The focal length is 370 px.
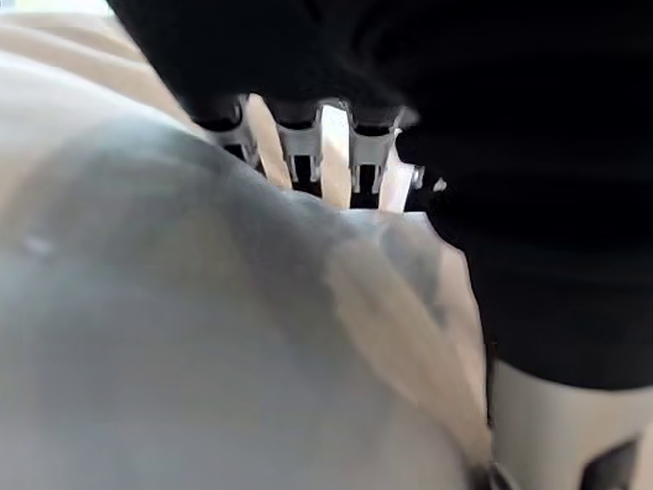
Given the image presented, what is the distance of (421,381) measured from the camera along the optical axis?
0.329ft

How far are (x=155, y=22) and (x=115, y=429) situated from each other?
7.9 cm

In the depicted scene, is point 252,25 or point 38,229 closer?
point 252,25

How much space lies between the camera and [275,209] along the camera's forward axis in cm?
12.3

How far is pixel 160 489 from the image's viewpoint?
0.067m

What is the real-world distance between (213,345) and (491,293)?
0.199 feet

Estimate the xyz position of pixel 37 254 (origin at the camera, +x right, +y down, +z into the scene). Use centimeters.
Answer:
(-6.8, 0.2, 9.3)

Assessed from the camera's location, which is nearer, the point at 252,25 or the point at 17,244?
the point at 252,25

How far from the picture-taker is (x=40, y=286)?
87 millimetres

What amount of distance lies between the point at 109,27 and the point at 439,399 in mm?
245

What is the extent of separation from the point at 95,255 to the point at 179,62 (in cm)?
5.0

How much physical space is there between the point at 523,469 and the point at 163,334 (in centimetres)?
8.2

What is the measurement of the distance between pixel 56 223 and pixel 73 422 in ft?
0.173

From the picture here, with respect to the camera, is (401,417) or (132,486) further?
(401,417)

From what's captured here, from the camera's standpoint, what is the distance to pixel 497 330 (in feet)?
0.223

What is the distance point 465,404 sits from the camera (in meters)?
0.100

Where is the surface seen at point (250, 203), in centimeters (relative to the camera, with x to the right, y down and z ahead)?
(-2.4, -1.3, 12.0)

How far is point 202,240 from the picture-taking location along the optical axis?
0.348ft

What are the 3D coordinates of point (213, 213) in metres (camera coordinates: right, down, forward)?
(-0.033, -0.009, 0.114)

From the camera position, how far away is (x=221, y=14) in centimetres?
7.1

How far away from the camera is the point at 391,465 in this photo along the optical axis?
3.27 inches
